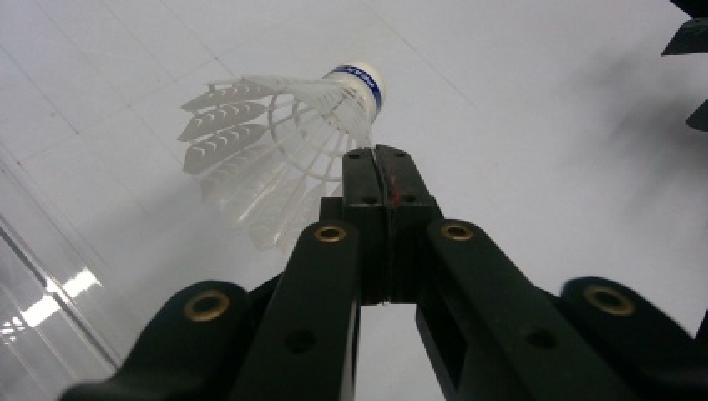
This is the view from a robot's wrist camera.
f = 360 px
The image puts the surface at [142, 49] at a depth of 222mm.
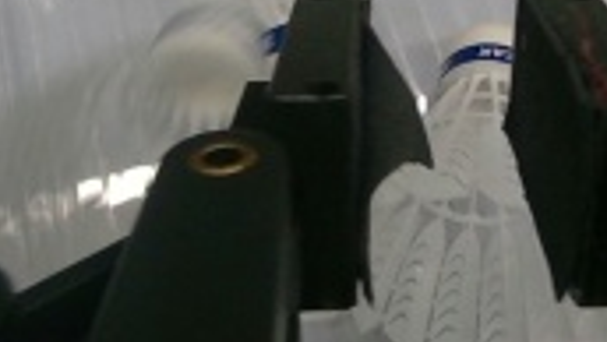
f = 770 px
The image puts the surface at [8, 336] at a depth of 66mm.
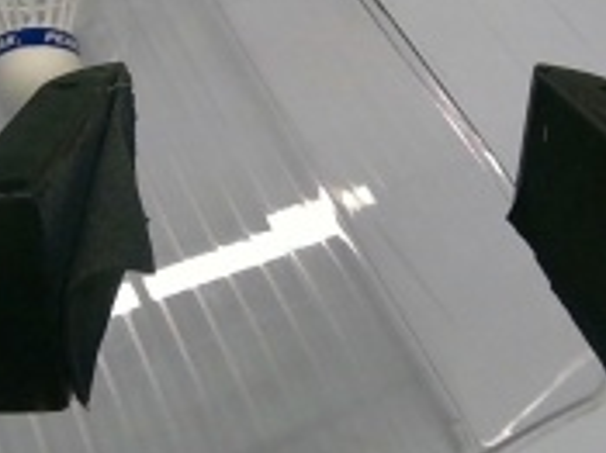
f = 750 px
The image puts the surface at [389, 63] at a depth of 267mm.
